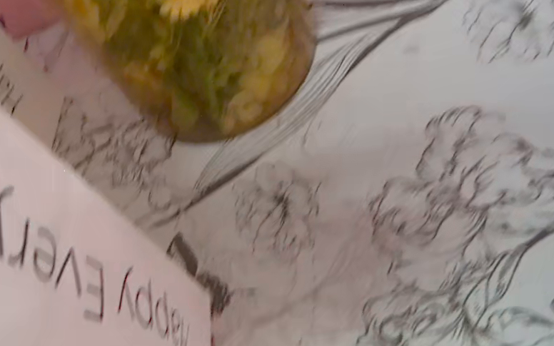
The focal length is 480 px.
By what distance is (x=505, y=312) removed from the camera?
0.804 ft

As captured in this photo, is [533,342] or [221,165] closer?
[533,342]

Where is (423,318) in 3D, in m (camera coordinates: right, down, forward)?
(0.069, 0.067, 0.251)

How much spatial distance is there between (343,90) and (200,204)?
11.7 cm

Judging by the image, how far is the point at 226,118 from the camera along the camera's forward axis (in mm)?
321

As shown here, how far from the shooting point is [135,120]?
14.50 inches

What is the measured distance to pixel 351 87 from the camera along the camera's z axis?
0.330 meters

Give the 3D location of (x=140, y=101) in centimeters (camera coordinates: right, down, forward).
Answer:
(-9.3, -4.4, 31.3)

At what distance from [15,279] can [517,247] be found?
0.230m

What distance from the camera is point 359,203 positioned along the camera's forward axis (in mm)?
288

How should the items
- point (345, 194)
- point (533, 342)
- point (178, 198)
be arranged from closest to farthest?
point (533, 342) → point (345, 194) → point (178, 198)

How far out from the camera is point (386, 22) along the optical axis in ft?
1.149

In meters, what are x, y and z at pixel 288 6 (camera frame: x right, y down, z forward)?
(0.003, -0.091, 0.296)

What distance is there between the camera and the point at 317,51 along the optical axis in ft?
1.161

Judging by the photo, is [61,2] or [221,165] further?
[221,165]

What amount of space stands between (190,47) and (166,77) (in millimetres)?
26

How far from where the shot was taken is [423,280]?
260 mm

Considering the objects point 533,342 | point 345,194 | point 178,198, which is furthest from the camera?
point 178,198

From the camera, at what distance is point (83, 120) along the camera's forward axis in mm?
384

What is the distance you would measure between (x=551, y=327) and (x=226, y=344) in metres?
0.153

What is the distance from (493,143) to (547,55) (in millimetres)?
61

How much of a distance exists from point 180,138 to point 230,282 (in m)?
0.108

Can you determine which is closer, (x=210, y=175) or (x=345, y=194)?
(x=345, y=194)
